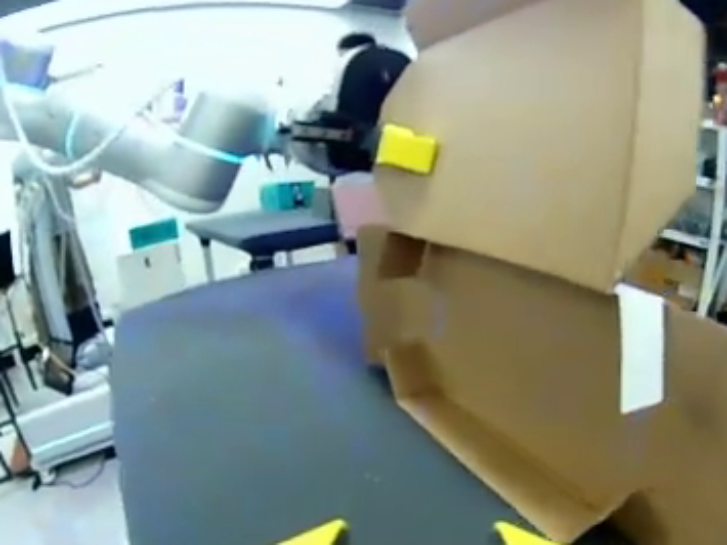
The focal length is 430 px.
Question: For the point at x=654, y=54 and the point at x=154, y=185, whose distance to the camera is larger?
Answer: point at x=154, y=185

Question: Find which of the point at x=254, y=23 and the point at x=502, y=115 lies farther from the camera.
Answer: point at x=254, y=23

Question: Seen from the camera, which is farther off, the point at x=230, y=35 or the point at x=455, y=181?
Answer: point at x=230, y=35

